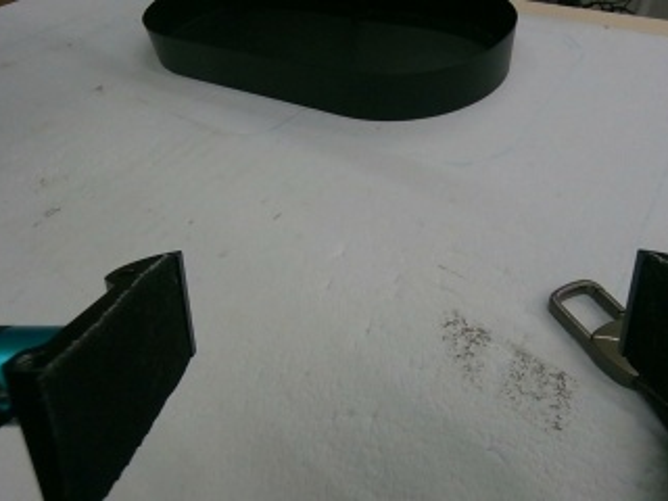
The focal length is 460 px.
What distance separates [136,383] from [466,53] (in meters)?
0.32

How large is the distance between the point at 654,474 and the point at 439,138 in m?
0.18

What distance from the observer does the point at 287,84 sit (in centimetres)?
28.9

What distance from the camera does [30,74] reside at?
0.39 meters

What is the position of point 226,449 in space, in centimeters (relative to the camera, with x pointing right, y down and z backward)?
(-3.5, 6.5, -15.0)

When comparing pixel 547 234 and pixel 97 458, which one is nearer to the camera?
pixel 97 458

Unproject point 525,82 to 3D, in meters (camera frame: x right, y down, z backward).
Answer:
(0.122, -0.107, -0.282)

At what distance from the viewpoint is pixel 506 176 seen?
8.83 inches

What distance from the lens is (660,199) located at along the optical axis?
0.20 meters

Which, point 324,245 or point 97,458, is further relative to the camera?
point 324,245

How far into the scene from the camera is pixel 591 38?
12.34 inches

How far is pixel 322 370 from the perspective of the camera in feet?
0.54

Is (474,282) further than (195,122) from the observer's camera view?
No

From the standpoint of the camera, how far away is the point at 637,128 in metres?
0.24

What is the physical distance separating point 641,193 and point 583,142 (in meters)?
0.04

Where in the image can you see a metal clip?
(591, 318)

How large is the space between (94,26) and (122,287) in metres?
0.48

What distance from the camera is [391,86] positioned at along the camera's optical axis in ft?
0.84
